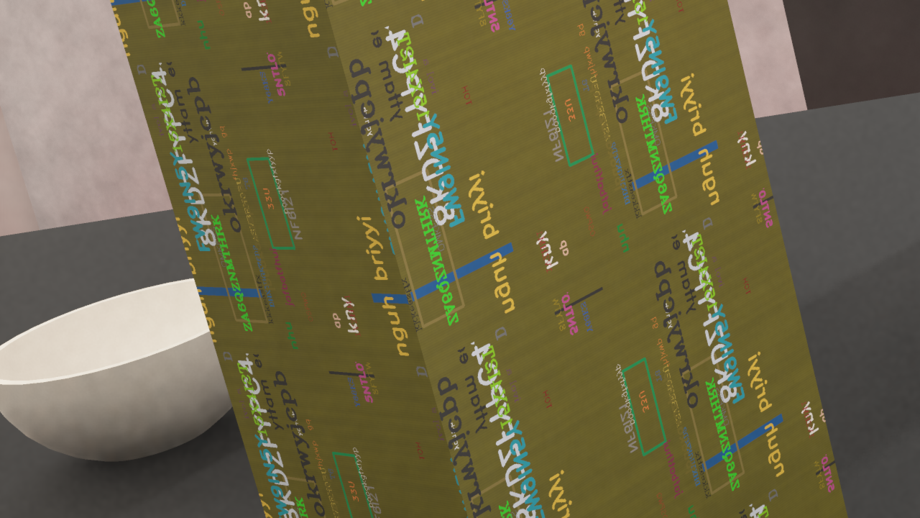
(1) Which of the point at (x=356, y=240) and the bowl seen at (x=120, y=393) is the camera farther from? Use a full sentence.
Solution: Ranking the point at (x=356, y=240) and the bowl seen at (x=120, y=393) by depth, the farther comes out as the bowl seen at (x=120, y=393).
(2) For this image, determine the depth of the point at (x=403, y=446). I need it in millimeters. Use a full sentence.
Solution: From where the picture was taken, the point at (x=403, y=446) is about 400 mm away.
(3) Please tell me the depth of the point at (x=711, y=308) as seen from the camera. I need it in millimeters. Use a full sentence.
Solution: Measured from the camera, the point at (x=711, y=308) is 436 mm away.
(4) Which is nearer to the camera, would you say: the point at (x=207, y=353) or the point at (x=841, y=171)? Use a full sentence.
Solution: Comparing the point at (x=207, y=353) with the point at (x=841, y=171), the nearer to the camera is the point at (x=207, y=353).
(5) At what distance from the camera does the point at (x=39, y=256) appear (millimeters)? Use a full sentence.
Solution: The distance between the lens and the point at (x=39, y=256) is 1014 mm.
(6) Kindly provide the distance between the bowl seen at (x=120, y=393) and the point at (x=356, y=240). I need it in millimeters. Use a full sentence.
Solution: Going straight from the bowl seen at (x=120, y=393) to the point at (x=356, y=240) covers 271 mm.
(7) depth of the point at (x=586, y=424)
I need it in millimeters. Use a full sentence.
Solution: In camera coordinates, the point at (x=586, y=424) has a depth of 413 mm.
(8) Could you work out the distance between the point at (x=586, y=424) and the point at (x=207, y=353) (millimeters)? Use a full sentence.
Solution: The distance of the point at (x=586, y=424) from the point at (x=207, y=353) is about 258 mm.
